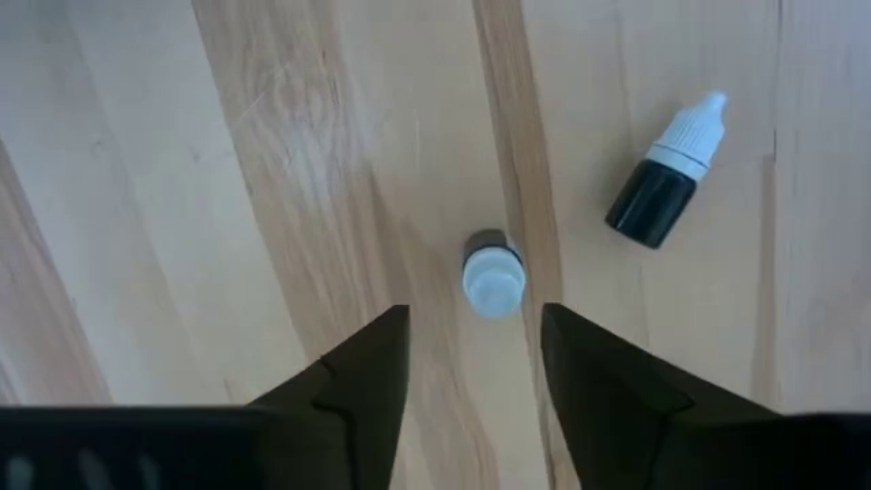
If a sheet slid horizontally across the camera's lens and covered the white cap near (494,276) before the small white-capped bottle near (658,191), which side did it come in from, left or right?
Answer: left
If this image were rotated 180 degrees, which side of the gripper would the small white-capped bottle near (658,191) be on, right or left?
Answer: left
